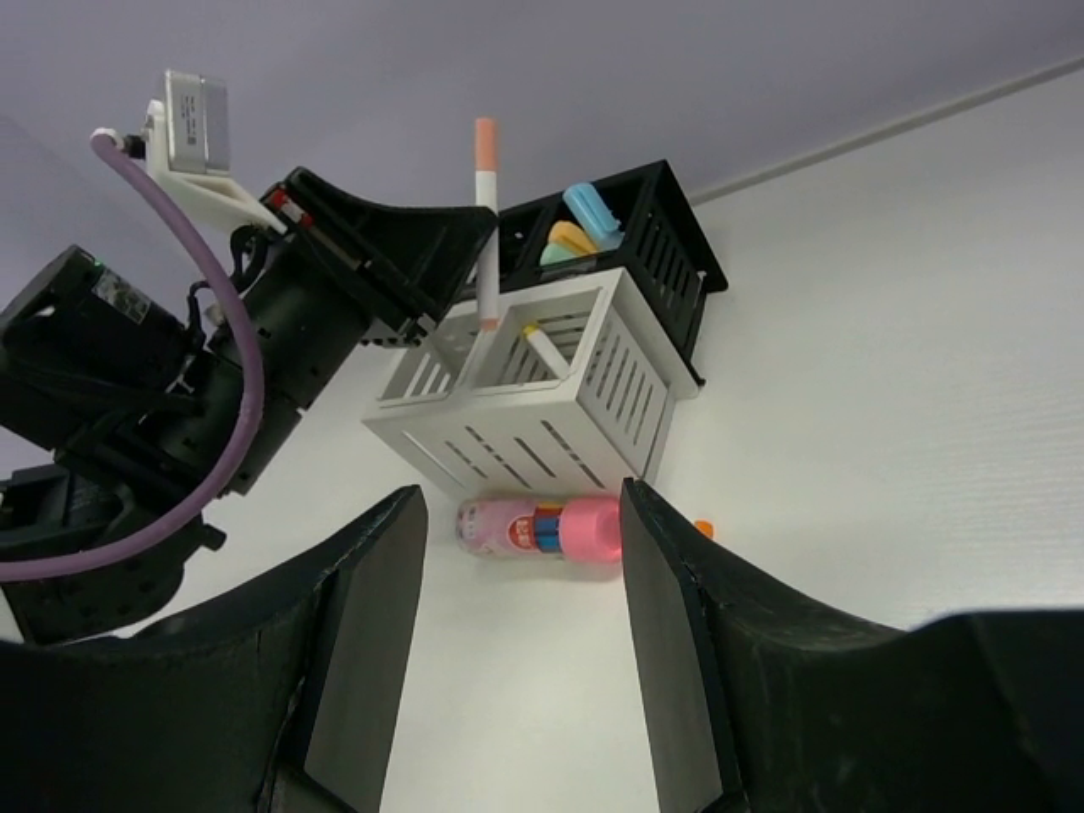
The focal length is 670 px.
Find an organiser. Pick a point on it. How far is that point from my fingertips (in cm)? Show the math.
Where the fingertips would meet: pixel (522, 498), depth ≈ 14.9 cm
Organiser: pixel (471, 407), depth ≈ 41.7 cm
Forward = object depth - fingertip depth = 41.7 - 14.9 = 26.8 cm
Right of the fingertips ≈ -4.1 cm
Down from the fingertips ≈ -2.2 cm
Total distance = sqrt(forward^2 + right^2 + down^2) = sqrt(26.8^2 + (-4.1)^2 + (-2.2)^2) = 27.2 cm
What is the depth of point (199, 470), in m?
0.286
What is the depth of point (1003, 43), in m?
0.531
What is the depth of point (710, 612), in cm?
7.7
